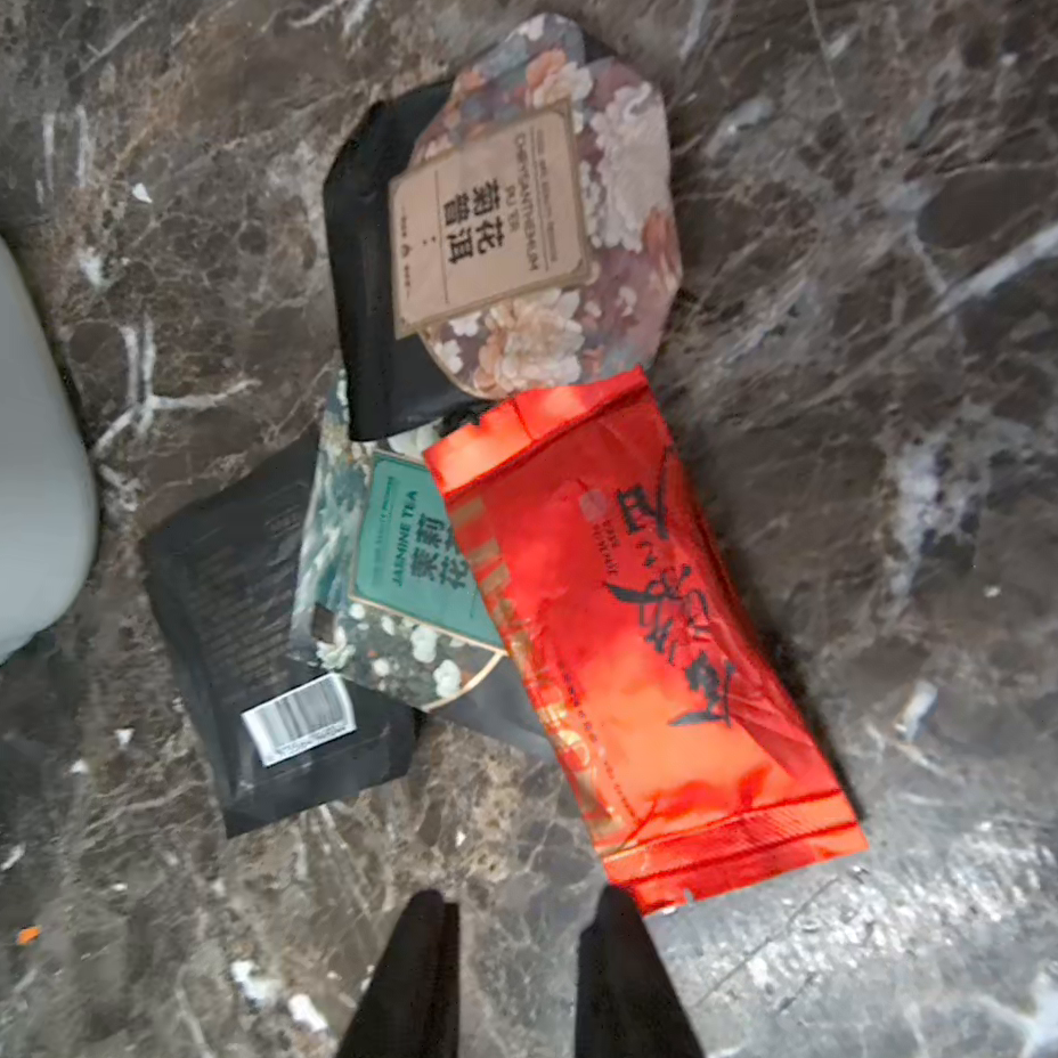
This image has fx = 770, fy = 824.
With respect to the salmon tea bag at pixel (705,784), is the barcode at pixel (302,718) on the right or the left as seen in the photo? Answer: left
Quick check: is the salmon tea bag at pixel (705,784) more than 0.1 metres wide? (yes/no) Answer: no
